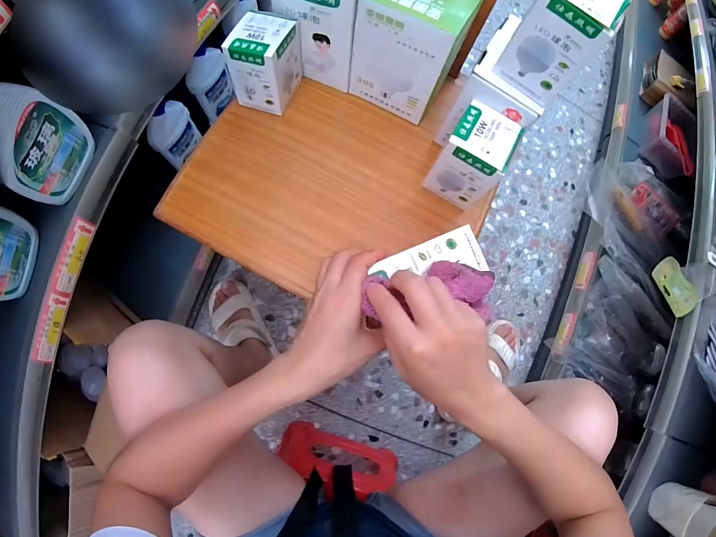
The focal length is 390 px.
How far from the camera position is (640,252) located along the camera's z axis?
0.742 m

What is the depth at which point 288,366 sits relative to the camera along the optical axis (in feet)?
1.052

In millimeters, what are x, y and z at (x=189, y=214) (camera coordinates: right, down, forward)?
(-199, -64, 421)

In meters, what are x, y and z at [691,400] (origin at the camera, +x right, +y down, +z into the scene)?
(0.511, 0.202, 0.400)

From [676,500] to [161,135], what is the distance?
3.115 feet

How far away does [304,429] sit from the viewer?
0.751m

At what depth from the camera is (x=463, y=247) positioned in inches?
14.46

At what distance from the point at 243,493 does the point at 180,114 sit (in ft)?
1.856

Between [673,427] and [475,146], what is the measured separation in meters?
0.504

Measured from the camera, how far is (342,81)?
436 mm

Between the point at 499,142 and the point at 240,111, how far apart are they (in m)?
0.317

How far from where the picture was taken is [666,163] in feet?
2.475

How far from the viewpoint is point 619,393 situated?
2.041 ft

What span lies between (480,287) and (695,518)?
1.495ft

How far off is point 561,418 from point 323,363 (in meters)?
0.276

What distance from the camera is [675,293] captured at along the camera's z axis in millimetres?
469

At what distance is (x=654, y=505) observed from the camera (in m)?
0.363

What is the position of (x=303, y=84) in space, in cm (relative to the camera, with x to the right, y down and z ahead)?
(-7.5, -23.7, 45.4)
